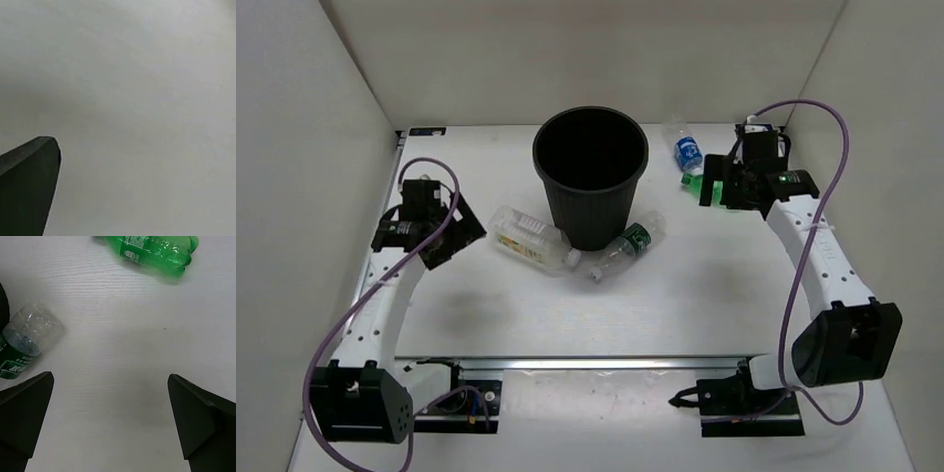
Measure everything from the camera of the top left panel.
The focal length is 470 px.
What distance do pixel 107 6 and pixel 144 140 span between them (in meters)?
0.091

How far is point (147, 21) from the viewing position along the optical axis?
286 millimetres

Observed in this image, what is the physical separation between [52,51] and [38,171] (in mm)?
156

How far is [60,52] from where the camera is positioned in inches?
11.27

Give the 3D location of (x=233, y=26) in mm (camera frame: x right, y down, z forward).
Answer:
(75, -59, 293)

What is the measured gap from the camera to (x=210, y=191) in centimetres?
33.6

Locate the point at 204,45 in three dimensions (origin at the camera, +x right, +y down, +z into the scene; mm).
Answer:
(56, -47, 296)

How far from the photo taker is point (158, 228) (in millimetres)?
340

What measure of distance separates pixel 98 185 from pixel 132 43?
0.099 metres

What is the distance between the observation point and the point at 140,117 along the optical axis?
0.308 metres

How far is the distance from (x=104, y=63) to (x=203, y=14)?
0.069 m

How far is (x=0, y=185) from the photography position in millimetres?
117

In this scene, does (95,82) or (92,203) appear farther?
(92,203)

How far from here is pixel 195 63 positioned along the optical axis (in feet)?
0.981

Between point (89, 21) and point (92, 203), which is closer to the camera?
point (89, 21)

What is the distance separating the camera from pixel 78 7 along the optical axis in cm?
27.8

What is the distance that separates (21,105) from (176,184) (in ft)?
0.385

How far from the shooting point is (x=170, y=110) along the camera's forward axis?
0.309 meters

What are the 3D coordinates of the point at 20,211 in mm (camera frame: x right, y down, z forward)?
(-25, 24, 128)

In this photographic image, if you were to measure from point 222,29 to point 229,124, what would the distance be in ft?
0.222
